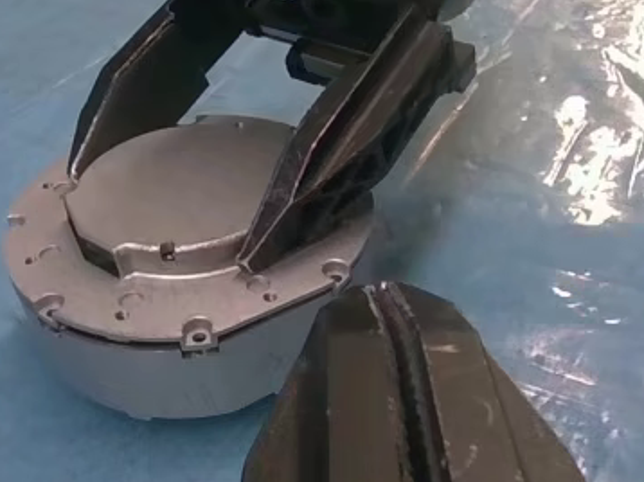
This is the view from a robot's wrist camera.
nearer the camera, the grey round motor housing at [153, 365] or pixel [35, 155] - The grey round motor housing at [153, 365]
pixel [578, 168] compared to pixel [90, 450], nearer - Pixel [90, 450]
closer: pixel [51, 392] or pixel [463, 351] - Pixel [463, 351]
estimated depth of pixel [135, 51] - 0.19 m
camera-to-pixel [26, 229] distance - 0.17 m
